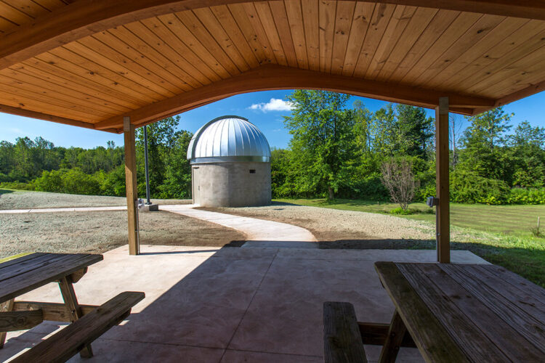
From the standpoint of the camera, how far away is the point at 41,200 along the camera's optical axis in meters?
13.9

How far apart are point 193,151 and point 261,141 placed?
351cm

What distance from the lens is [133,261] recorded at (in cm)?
440

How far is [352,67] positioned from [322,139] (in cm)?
1415

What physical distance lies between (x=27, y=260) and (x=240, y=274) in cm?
227

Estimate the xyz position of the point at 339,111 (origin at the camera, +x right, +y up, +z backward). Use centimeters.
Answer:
(426, 445, -1695)

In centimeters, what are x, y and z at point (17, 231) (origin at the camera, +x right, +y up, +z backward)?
(-743, -147, -779)

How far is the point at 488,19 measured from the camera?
211 cm

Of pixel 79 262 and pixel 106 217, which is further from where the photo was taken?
pixel 106 217

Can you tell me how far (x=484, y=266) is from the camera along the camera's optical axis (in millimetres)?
1743

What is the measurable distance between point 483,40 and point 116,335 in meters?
4.22

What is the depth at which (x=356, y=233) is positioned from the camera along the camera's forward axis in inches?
276

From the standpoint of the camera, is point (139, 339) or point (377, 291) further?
point (377, 291)

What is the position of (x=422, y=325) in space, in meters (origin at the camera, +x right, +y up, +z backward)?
(0.63, -0.60, -1.12)

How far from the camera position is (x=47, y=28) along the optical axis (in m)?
1.89

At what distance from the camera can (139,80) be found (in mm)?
3555

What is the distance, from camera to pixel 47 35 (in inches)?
74.2

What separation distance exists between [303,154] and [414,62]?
46.7 ft

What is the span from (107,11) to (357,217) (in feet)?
30.2

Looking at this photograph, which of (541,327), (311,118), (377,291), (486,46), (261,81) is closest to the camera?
(541,327)

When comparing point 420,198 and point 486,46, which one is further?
point 420,198

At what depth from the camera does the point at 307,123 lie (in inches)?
677

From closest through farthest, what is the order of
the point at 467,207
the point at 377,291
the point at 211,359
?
the point at 211,359 < the point at 377,291 < the point at 467,207
